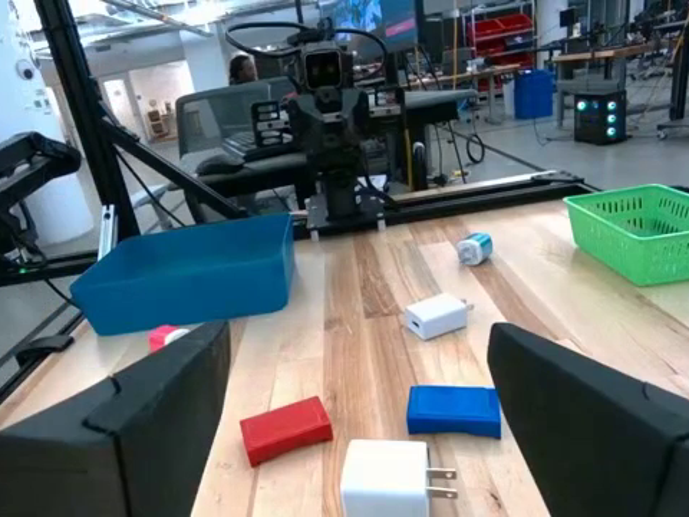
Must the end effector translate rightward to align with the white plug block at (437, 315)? yes
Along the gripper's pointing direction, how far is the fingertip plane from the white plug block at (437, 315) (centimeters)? about 28.8 cm
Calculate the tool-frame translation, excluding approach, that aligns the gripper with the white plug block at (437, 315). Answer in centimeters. 9.9 cm right, 14.1 cm down
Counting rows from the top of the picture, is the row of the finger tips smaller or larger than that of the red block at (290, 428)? smaller
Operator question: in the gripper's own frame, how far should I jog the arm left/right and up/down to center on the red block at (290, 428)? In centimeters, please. 3.0 cm left, 17.1 cm down
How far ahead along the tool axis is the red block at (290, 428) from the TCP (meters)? about 0.171 m
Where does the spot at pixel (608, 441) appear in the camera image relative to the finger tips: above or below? below
